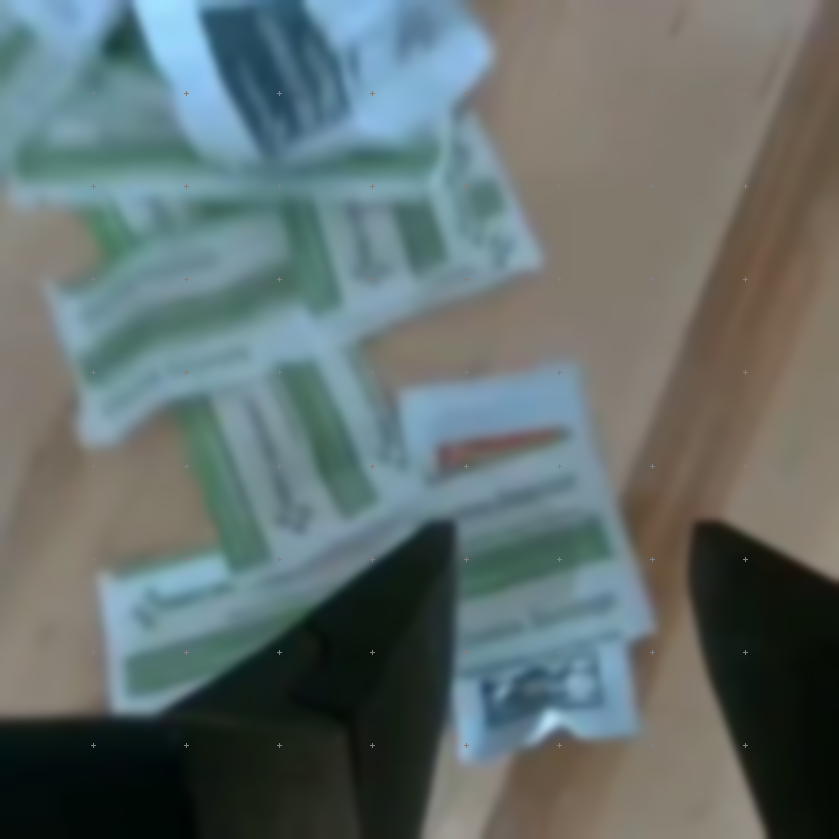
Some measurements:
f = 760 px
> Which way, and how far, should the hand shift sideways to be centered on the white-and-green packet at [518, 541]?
Left: 0.4 inches
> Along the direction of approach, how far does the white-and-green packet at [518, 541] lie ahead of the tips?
About 0.6 inches
